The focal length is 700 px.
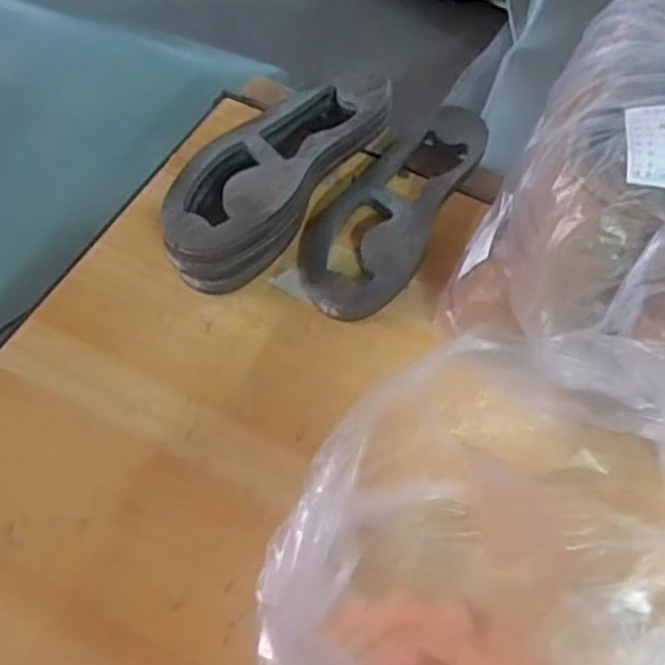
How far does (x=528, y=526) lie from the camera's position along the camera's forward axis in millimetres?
560

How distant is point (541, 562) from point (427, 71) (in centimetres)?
185.7

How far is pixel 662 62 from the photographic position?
0.50 meters

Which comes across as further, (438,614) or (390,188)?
(390,188)

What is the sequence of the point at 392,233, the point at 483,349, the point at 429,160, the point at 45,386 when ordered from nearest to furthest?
the point at 483,349 → the point at 45,386 → the point at 392,233 → the point at 429,160

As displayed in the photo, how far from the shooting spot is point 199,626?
0.53 m

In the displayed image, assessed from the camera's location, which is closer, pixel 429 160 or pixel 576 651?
pixel 576 651

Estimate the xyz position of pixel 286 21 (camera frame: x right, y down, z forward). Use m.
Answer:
(-0.153, -1.031, 2.321)

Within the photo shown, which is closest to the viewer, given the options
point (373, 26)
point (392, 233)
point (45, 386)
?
point (45, 386)

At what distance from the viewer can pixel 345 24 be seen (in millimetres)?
2222

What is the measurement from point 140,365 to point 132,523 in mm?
142

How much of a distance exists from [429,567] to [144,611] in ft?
0.74

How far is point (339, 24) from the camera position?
2.23 metres

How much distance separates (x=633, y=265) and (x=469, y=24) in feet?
5.82

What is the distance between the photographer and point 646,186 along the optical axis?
44.2 centimetres

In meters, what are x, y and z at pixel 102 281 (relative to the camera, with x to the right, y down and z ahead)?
(-0.222, -0.049, 0.675)

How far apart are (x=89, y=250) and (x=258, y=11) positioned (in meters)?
1.93

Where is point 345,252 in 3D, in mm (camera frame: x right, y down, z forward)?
(13, -82, 720)

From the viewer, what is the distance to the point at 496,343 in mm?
525

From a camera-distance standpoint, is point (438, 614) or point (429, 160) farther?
point (429, 160)

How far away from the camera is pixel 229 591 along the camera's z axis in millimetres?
542

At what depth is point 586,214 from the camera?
17.98 inches

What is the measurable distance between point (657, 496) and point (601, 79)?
1.069ft
